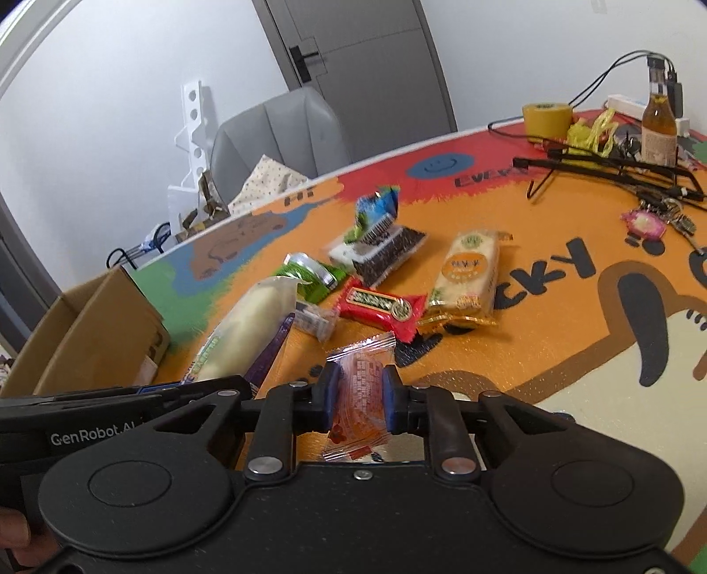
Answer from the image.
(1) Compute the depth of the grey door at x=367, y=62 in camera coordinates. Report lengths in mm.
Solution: 1577 millimetres
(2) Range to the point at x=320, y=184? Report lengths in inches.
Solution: 20.4 inches
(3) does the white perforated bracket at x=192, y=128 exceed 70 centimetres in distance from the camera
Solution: yes
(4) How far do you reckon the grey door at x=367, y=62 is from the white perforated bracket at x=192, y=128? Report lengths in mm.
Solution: 1082 millimetres
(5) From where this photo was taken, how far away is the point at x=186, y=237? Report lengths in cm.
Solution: 171.5 centimetres
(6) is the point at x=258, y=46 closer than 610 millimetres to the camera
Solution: no
